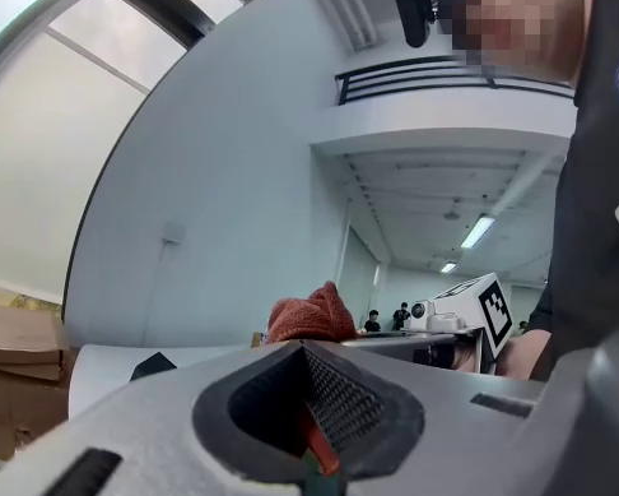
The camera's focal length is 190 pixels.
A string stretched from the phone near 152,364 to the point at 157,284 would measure 42.5 centimetres.
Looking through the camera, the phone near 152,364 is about 37.4 centimetres away.
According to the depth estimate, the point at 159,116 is 60.0 centimetres from the camera.
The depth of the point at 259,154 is 113.2 centimetres.
